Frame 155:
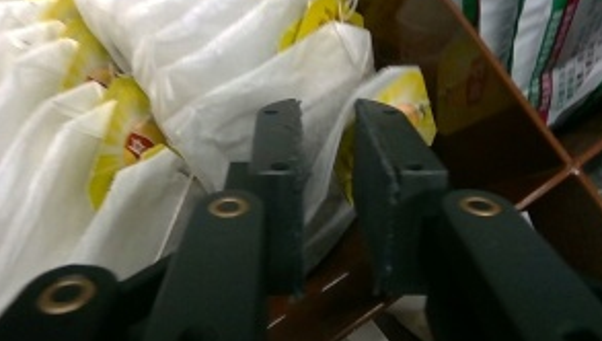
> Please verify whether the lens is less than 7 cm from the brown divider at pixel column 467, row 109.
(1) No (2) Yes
(1) No
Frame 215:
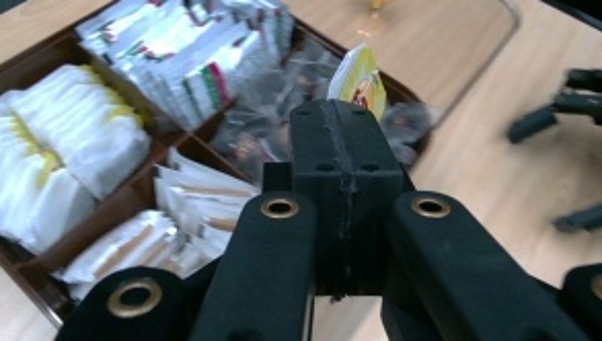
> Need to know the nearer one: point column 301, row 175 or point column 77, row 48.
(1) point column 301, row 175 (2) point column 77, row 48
(1) point column 301, row 175
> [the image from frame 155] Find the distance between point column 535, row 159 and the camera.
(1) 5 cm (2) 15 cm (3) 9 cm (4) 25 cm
(3) 9 cm
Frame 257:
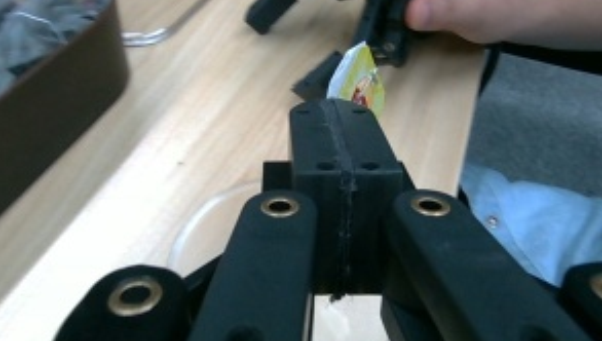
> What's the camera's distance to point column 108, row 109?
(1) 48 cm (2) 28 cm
(2) 28 cm
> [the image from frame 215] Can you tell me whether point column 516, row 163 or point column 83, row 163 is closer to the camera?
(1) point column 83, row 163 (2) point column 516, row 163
(1) point column 83, row 163
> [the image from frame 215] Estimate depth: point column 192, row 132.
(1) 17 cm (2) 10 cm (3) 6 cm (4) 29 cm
(4) 29 cm
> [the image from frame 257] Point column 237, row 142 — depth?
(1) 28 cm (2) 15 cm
(1) 28 cm
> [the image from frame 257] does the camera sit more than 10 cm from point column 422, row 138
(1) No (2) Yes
(2) Yes
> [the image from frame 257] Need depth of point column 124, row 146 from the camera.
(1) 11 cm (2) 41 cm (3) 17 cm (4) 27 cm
(4) 27 cm
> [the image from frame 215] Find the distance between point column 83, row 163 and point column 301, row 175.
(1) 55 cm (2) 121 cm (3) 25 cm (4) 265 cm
(3) 25 cm
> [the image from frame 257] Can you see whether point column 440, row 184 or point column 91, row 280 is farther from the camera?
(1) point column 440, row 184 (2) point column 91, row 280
(1) point column 440, row 184
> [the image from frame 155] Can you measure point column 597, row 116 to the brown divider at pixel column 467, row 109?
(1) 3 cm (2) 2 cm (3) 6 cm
(1) 3 cm
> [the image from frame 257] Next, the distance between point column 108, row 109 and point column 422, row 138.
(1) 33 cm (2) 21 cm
(2) 21 cm
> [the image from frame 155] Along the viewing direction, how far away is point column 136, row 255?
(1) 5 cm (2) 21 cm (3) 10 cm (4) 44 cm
(3) 10 cm
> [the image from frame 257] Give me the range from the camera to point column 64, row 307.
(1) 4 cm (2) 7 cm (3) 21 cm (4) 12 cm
(3) 21 cm
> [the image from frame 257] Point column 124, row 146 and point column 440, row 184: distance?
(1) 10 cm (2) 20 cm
(2) 20 cm
